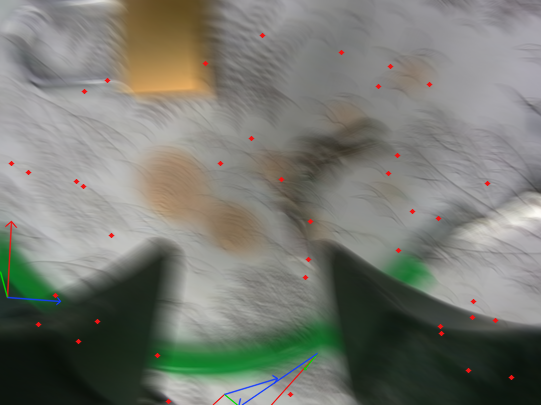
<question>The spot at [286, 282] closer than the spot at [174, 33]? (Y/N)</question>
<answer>N.</answer>
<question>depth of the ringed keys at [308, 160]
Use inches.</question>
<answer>7.2 inches from the camera.</answer>
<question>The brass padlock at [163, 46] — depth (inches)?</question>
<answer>Depth: 6.8 inches.</answer>
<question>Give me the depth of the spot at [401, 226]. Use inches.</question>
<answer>I'd estimate 7.2 inches.</answer>
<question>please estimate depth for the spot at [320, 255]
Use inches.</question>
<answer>It's 7.6 inches away.</answer>
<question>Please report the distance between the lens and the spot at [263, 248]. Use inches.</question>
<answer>7.7 inches.</answer>
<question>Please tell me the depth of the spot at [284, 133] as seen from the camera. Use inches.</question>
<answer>The camera is 7.3 inches from the spot at [284, 133].</answer>
